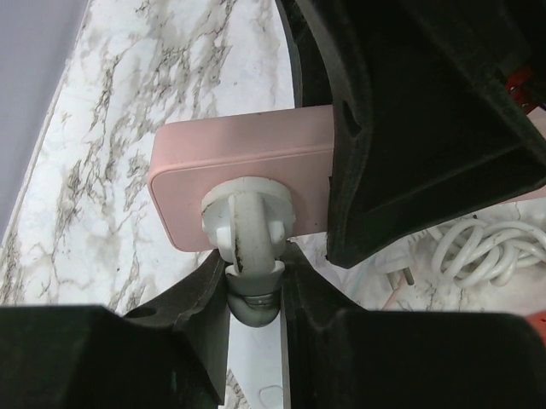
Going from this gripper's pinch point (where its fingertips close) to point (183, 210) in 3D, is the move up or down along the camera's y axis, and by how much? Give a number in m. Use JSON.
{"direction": "up", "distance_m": 0.018}

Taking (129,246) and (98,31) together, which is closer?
(129,246)

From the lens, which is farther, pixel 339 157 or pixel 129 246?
pixel 129 246

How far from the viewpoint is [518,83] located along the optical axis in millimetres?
90

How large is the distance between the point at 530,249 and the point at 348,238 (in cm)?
22.3

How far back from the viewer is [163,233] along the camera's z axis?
0.385 meters

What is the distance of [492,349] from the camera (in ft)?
0.104

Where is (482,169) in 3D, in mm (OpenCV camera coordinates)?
(62, -12, 99)

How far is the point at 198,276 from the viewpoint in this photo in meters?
0.101

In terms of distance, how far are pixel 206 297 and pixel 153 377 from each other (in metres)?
0.032

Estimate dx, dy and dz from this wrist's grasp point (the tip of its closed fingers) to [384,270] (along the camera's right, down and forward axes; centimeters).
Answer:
(10.1, 3.5, 14.1)

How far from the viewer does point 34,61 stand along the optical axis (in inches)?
16.95

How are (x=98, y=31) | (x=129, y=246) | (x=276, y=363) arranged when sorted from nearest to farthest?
1. (x=276, y=363)
2. (x=129, y=246)
3. (x=98, y=31)

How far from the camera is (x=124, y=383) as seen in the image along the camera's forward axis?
0.045 meters

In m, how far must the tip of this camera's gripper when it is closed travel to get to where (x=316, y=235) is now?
0.193

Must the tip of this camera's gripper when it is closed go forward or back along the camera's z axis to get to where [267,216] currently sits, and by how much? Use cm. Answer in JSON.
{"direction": "back", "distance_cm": 4.6}

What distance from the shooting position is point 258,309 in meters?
0.116

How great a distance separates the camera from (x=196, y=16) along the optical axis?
400 mm

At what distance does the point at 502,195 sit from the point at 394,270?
0.199m

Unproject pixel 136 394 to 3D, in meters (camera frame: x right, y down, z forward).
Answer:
(-0.020, 0.027, 0.048)

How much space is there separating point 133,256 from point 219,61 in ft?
0.818

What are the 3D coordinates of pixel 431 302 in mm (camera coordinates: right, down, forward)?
(142, 85, 301)

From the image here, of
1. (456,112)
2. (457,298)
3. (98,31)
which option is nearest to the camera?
(456,112)

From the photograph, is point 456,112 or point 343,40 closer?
point 343,40

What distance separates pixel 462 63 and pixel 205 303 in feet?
0.244

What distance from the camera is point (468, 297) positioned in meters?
0.294

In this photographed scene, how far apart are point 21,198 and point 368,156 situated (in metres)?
0.522
